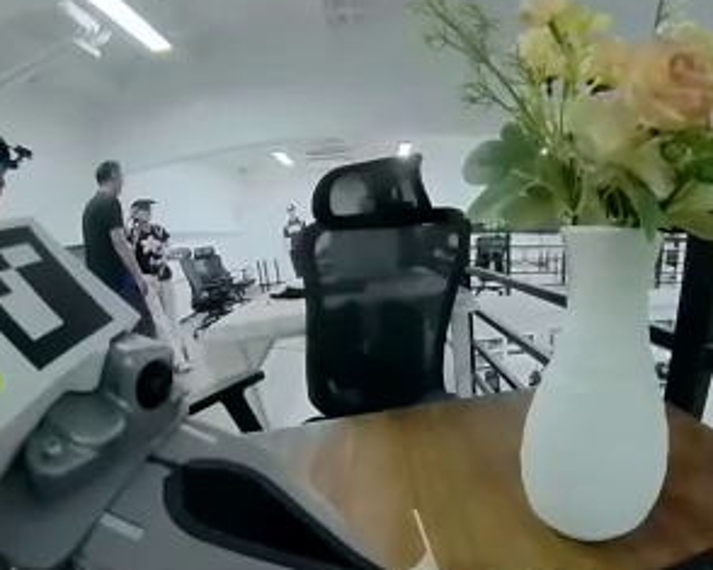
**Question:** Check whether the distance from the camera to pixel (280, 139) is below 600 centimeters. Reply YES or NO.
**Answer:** YES

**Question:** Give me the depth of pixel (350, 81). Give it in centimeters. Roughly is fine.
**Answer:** 441 centimeters

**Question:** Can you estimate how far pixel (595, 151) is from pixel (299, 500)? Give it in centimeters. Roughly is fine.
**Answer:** 19 centimeters

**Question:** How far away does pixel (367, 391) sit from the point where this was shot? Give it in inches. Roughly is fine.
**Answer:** 37 inches

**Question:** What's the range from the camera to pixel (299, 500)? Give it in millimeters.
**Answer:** 137 millimeters

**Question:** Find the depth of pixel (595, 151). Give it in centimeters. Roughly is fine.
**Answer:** 13 centimeters

